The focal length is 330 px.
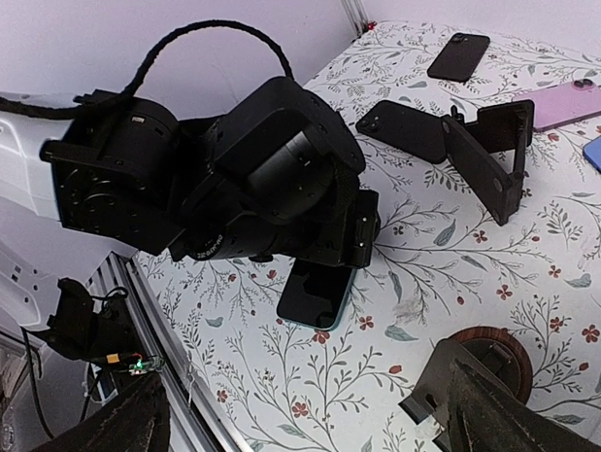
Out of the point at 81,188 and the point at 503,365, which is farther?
the point at 503,365

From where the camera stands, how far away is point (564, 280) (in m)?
0.230

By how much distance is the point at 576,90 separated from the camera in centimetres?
31.1

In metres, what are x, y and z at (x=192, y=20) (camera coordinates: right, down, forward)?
(-0.186, -0.350, 0.472)

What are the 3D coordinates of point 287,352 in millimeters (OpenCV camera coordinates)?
(-13, 127, 316)

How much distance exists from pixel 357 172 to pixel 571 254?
0.241 meters

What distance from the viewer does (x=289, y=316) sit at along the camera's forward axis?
332 mm

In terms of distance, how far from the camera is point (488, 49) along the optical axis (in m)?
0.436

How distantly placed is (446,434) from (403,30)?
0.672 meters

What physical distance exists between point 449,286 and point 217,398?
264mm

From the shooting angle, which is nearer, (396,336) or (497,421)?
(497,421)

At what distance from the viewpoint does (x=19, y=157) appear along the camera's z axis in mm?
123

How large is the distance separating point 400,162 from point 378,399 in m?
0.269

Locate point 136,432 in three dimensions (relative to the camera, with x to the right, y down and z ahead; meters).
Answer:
(-0.048, 0.060, 0.075)

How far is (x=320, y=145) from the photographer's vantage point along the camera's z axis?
0.155 metres

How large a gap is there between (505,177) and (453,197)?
92mm

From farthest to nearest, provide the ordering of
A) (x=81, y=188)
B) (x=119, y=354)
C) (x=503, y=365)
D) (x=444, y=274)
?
(x=119, y=354) → (x=444, y=274) → (x=503, y=365) → (x=81, y=188)

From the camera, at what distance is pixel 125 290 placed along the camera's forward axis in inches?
18.85

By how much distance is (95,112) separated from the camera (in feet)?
0.500

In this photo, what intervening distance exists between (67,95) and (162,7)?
1.311 feet

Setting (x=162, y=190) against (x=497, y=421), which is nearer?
(x=497, y=421)

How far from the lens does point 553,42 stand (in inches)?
14.76

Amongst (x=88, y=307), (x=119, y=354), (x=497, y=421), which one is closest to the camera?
(x=497, y=421)
